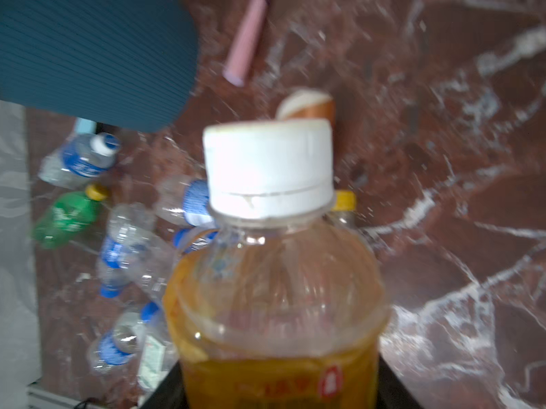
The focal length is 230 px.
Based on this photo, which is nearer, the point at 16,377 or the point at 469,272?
the point at 469,272

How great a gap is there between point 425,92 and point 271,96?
0.168 metres

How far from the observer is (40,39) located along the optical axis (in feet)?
0.680

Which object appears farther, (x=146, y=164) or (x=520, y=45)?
(x=146, y=164)

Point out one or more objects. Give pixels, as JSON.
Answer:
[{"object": "white cap", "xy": [270, 167]}]

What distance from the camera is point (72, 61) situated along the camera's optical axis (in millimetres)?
232

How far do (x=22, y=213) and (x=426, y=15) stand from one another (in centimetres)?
93.8

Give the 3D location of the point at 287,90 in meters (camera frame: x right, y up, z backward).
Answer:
(0.018, 0.132, -0.286)

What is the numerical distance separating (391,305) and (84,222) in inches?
20.60

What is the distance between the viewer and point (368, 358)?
0.206ft

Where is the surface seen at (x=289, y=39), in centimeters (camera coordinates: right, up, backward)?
(2.1, 19.0, -28.5)

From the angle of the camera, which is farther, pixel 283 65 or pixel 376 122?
pixel 283 65

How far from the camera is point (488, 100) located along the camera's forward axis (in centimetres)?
20.1

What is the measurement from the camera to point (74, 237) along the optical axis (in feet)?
1.643

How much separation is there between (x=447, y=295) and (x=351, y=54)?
251 mm

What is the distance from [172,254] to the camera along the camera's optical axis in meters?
0.327

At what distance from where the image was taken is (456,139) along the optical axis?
21.0 centimetres

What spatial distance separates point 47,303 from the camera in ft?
1.800
